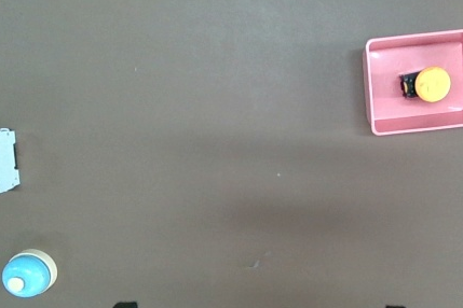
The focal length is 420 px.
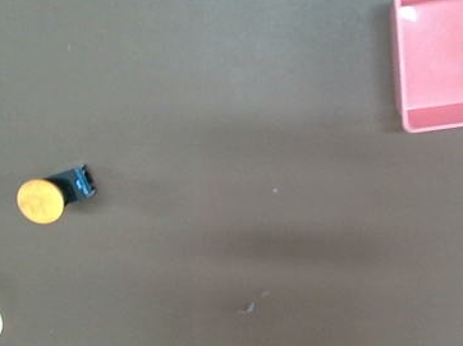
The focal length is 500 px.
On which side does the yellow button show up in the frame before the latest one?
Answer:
right
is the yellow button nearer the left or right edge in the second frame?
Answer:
left
